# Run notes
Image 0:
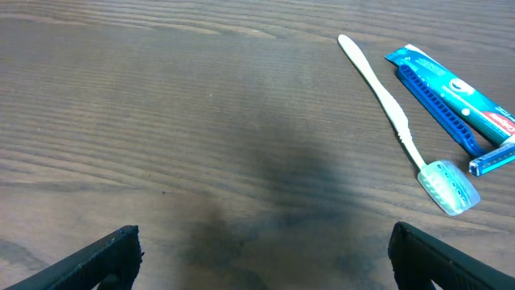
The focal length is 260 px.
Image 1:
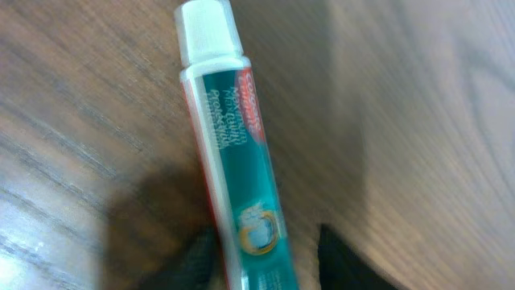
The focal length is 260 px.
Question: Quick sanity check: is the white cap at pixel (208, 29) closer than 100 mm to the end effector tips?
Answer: Yes

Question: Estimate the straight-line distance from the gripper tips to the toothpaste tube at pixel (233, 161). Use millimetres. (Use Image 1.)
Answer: 32 mm

